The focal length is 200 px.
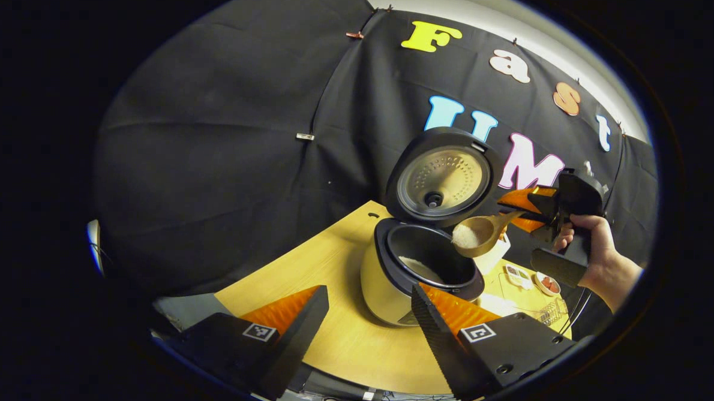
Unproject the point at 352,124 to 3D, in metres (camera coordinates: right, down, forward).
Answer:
(-0.026, -0.416, 0.865)

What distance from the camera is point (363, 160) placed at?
2.965ft

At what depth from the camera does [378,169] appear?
871 millimetres

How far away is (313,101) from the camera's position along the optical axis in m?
0.788

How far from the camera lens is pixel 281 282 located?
1.115 ft

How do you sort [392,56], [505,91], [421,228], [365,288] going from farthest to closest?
[392,56], [505,91], [421,228], [365,288]

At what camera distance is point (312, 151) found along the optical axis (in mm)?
913

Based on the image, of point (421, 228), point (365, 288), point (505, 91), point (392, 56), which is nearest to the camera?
point (365, 288)

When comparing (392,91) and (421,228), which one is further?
(392,91)

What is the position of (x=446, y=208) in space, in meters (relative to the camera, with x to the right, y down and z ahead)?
(0.210, 0.023, 0.414)

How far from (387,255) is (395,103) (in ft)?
2.579

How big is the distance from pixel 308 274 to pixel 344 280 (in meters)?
0.084

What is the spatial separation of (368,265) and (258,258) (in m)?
0.823

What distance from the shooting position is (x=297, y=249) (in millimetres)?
455

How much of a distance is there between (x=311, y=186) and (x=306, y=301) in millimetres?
898

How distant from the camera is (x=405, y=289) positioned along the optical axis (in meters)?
0.247

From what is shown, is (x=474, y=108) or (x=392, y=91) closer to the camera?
(x=474, y=108)

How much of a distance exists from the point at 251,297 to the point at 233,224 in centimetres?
54.9

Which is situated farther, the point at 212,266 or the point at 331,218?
the point at 331,218

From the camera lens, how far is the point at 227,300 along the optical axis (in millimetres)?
240

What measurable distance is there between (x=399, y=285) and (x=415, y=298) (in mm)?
139

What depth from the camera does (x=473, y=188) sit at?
36.9 cm

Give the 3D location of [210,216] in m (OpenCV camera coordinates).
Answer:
(-0.571, 0.068, 0.581)
